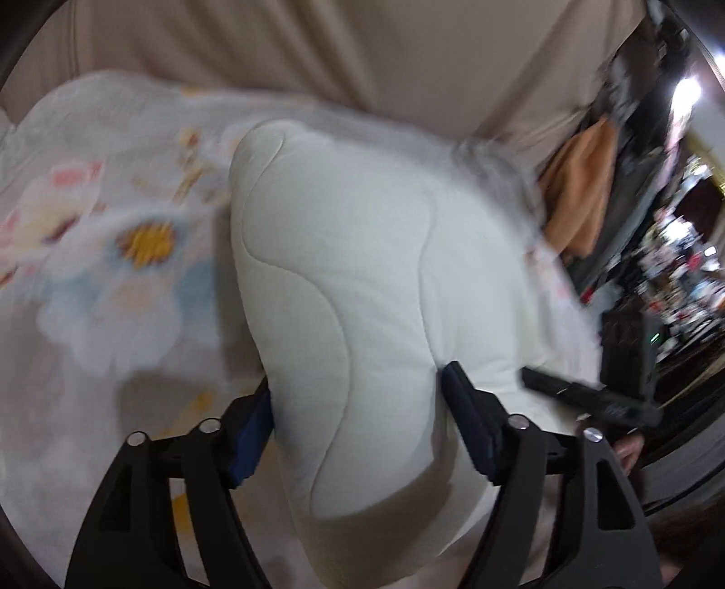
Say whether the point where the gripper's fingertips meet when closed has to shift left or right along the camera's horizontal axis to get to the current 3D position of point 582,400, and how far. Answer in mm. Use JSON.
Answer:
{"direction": "right", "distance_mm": 167}

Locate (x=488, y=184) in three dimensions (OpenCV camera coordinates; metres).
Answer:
(0.306, -0.266, 0.587)

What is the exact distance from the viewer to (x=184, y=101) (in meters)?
0.32

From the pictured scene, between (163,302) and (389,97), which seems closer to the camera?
(163,302)

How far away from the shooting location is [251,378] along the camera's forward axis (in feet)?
0.59

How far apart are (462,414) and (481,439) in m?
0.02

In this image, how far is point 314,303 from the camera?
11.3cm

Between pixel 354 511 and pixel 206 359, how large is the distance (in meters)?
0.14

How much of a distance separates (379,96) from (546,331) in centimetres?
57.3

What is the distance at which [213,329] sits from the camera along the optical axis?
0.19 meters

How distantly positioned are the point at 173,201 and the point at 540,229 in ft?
2.92

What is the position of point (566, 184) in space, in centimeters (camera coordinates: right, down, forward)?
(60.6, -32.7, 61.0)

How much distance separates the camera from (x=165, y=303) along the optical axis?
0.594ft

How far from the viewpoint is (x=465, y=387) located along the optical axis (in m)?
0.10

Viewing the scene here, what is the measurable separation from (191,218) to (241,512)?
0.865ft

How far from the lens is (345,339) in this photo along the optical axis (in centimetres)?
10.7

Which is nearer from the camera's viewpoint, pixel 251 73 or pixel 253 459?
pixel 253 459

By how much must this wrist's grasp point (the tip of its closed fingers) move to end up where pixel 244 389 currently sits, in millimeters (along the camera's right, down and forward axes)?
(-80, 31, 43)

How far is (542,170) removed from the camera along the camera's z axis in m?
0.68

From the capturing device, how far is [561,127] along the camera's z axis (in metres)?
0.57

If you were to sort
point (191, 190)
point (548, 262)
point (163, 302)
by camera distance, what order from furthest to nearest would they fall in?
point (548, 262) > point (191, 190) > point (163, 302)

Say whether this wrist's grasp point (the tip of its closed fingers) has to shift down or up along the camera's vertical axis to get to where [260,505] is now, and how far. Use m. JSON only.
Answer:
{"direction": "down", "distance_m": 0.098}

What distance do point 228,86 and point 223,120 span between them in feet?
0.43

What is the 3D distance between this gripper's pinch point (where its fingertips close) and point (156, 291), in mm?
178

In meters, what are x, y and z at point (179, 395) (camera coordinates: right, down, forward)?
(-0.121, 0.067, 0.149)

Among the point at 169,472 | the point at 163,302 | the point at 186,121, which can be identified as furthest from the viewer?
the point at 186,121
